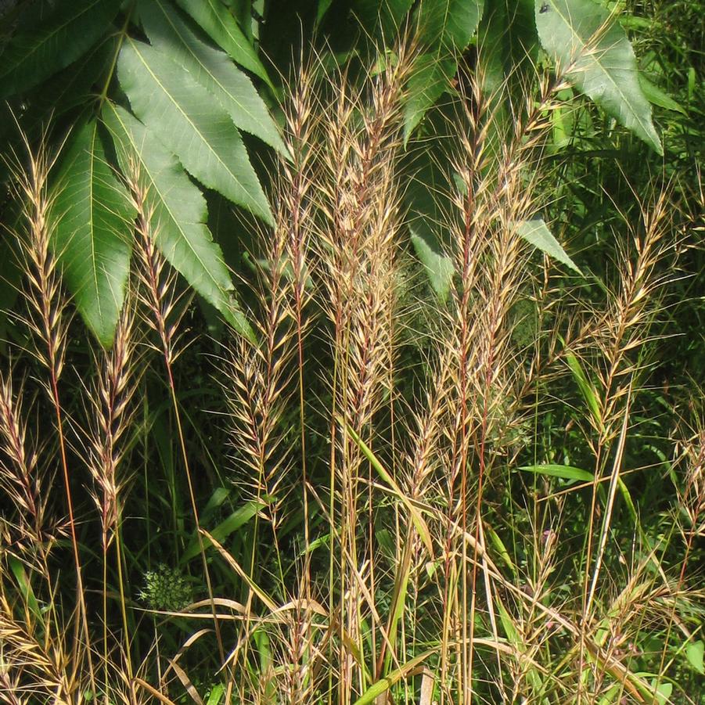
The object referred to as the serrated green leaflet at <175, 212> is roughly 131 millimetres long.
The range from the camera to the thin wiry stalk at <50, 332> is 585 millimetres.
